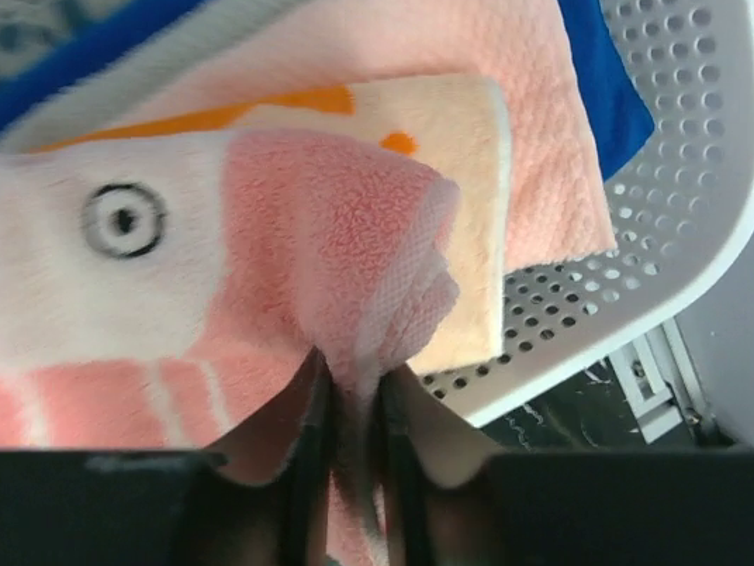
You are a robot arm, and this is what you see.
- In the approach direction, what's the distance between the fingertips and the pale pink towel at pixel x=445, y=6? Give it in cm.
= 10.4
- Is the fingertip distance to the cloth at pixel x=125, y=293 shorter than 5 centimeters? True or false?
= false
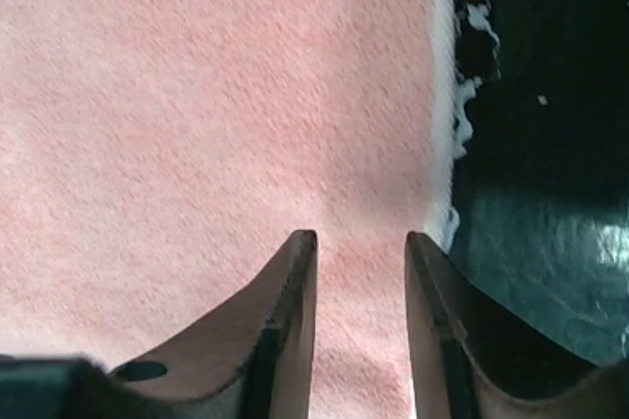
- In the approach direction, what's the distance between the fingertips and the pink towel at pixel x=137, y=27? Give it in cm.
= 6.1
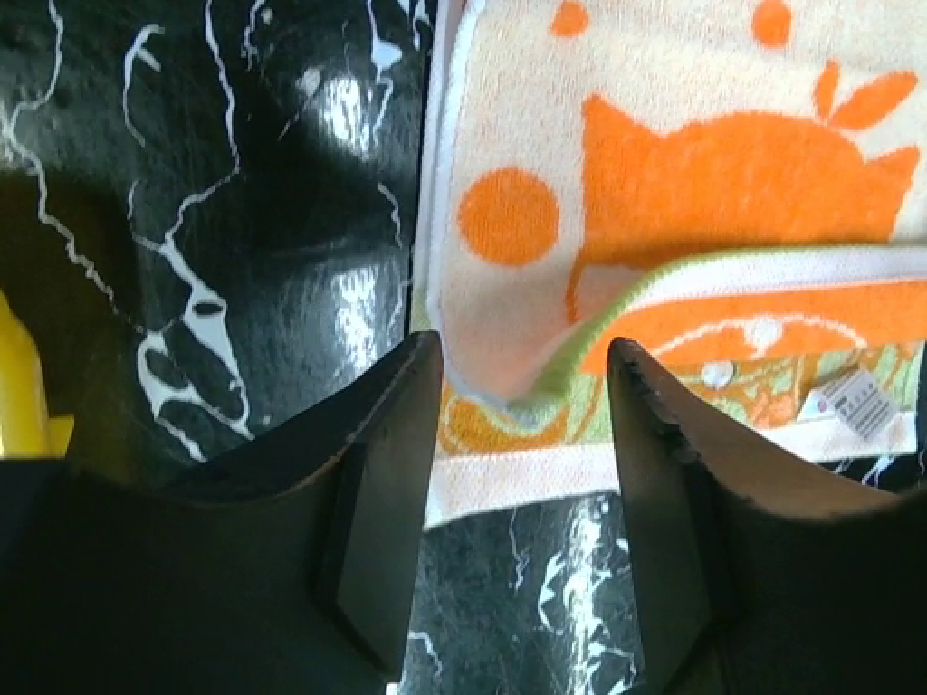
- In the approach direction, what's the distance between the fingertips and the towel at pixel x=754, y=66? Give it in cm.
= 11.7
